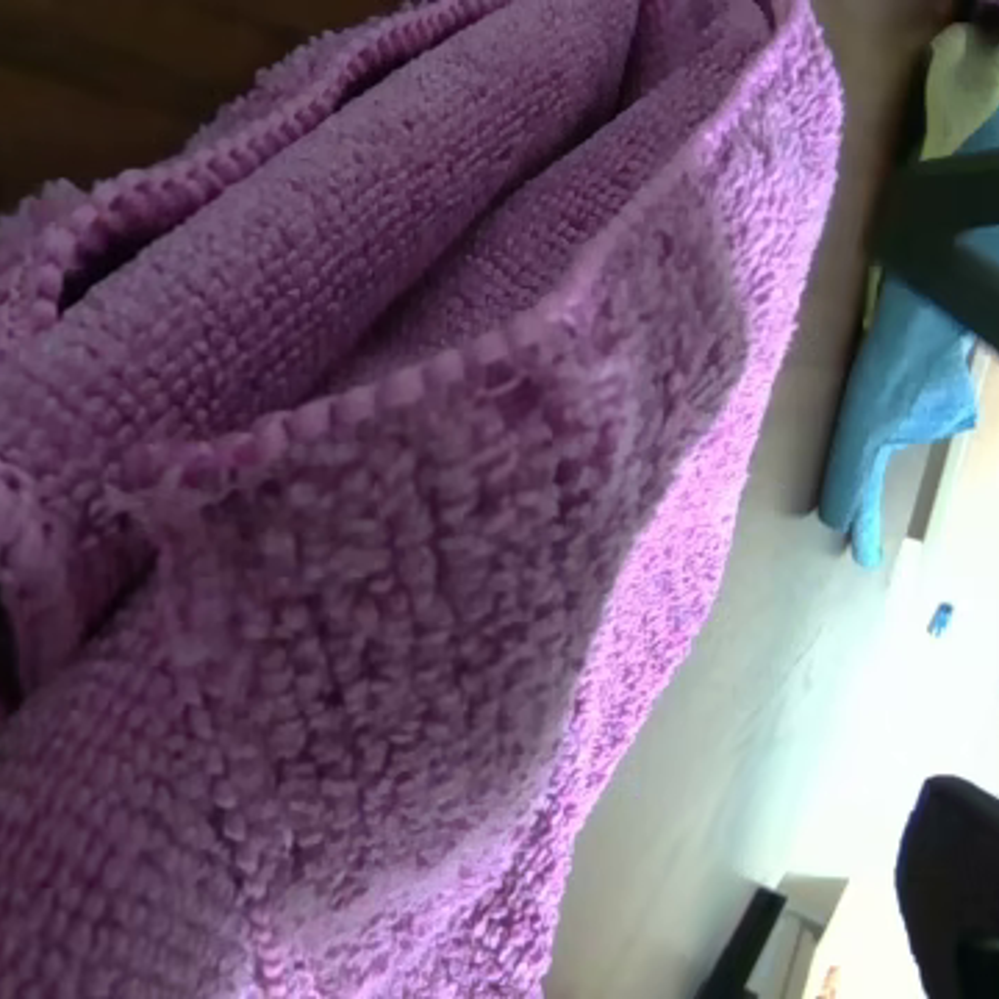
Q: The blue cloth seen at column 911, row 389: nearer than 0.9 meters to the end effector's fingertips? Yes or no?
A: Yes.
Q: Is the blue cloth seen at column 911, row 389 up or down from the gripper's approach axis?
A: Down.
